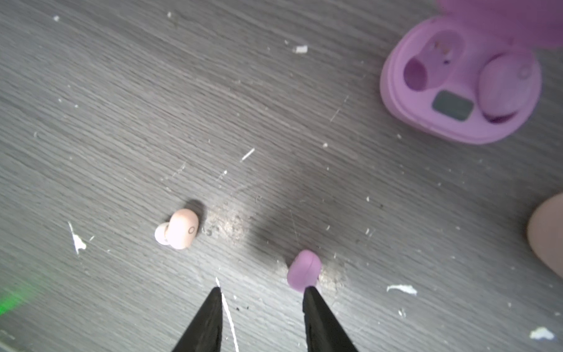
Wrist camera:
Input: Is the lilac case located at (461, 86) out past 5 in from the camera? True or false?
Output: False.
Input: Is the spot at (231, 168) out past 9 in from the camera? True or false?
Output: False.
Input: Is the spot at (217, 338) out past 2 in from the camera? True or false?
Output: True.
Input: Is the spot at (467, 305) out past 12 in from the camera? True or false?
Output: False.
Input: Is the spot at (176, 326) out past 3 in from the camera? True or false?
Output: True.
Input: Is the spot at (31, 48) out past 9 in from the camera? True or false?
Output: False.
